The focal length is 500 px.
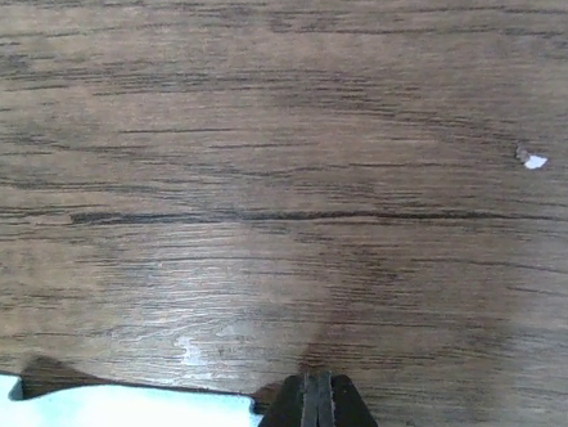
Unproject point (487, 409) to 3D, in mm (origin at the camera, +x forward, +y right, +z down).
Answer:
(91, 38, 37)

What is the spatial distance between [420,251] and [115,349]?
6.3cm

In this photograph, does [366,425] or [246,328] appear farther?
[246,328]

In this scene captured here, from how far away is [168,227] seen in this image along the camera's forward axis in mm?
93

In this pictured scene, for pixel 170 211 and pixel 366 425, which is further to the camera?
pixel 170 211

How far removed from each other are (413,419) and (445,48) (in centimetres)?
6.7

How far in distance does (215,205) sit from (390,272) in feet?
0.109

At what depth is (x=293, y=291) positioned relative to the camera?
9.2cm

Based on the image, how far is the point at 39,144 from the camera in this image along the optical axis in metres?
0.094

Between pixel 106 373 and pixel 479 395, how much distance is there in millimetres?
74

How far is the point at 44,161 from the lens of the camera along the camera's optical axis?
9.4 centimetres

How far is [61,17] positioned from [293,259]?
5.8cm

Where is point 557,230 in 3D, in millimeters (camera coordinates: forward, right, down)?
(81, 46, 3)

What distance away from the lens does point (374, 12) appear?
0.258 ft

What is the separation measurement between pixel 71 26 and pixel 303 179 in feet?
0.156

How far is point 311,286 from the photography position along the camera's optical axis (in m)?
0.091

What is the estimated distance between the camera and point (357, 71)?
81 millimetres

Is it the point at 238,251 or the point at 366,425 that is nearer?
the point at 366,425

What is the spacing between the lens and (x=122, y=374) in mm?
102

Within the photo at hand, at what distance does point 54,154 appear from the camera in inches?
3.69

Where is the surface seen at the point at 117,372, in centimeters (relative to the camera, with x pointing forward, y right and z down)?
(10.3, -3.4, 3.2)
